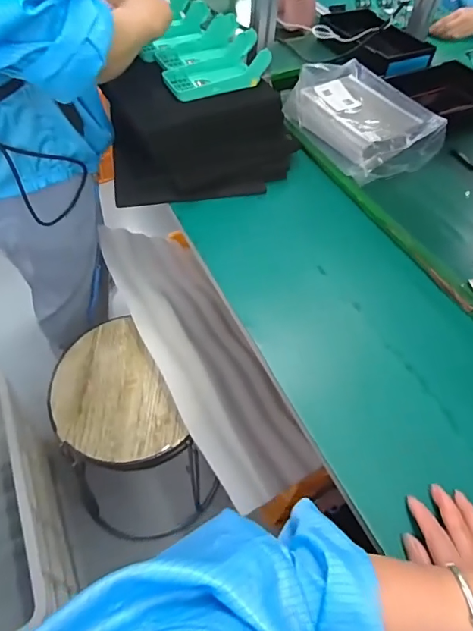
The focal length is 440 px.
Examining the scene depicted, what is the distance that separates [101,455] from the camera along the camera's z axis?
0.743 m

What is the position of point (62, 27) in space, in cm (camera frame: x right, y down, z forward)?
(-17.5, -28.9, 40.9)

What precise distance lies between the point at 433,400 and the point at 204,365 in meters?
0.410

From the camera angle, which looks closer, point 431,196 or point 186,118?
point 186,118

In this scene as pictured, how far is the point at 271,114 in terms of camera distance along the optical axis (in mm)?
712

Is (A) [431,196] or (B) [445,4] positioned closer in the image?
(A) [431,196]

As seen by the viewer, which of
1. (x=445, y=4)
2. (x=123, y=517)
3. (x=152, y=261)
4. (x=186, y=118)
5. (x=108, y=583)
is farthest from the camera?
(x=445, y=4)

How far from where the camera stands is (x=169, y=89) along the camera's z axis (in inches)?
26.31

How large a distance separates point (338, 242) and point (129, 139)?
0.369 metres

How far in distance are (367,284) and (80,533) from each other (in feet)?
2.997

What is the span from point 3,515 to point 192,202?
0.758 m

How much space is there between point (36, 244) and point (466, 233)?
0.709 metres

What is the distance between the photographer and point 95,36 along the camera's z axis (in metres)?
0.430

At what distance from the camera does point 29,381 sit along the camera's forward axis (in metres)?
1.656

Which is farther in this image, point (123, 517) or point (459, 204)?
point (123, 517)

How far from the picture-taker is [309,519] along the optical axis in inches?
15.51

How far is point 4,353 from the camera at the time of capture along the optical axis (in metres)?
1.605

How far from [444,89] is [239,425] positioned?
0.851 m

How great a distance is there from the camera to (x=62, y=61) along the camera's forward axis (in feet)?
1.396

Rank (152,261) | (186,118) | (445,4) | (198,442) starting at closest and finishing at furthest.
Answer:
(186,118)
(198,442)
(152,261)
(445,4)

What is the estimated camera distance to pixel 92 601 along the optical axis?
282mm

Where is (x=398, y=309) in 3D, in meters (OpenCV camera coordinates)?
(0.218, -0.011, 0.594)

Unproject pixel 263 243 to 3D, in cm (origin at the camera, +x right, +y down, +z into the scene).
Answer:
(4.2, -11.4, 67.9)
